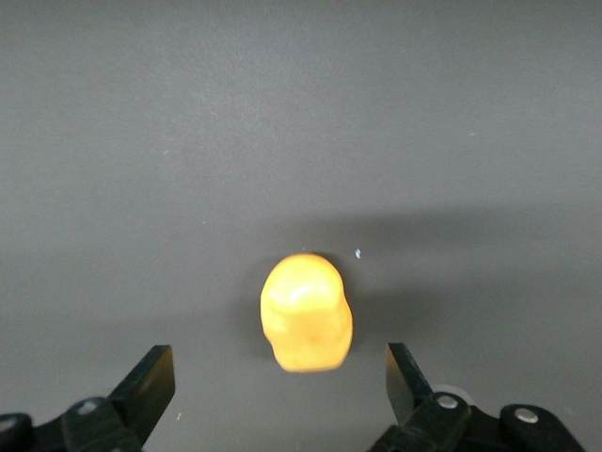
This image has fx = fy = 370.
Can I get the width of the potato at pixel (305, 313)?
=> 5.7 centimetres.
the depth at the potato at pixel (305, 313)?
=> 21.8 centimetres.
